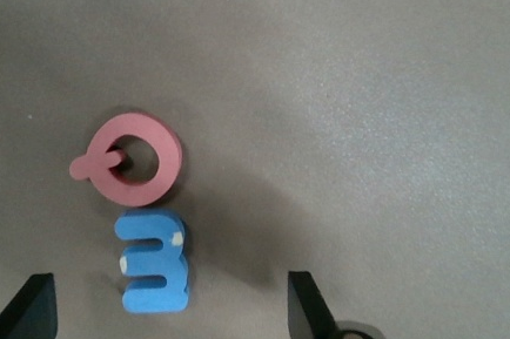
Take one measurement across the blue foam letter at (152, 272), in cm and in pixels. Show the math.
Actual size ~ 3.8 cm
Edge pixels: (148, 209), (156, 312)
Apparent size = sqrt((156 - 148)**2 + (312 - 209)**2) = 103 px
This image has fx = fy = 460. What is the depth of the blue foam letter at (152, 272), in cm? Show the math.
Distance = focal length * actual size / apparent size = 460 * 3.8 / 103 = 17.0 cm
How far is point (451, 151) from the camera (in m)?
0.158
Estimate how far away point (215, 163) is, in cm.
16.4
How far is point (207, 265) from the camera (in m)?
0.168
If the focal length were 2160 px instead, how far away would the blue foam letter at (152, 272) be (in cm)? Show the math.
Distance = focal length * actual size / apparent size = 2160 * 3.8 / 103 = 79.7 cm
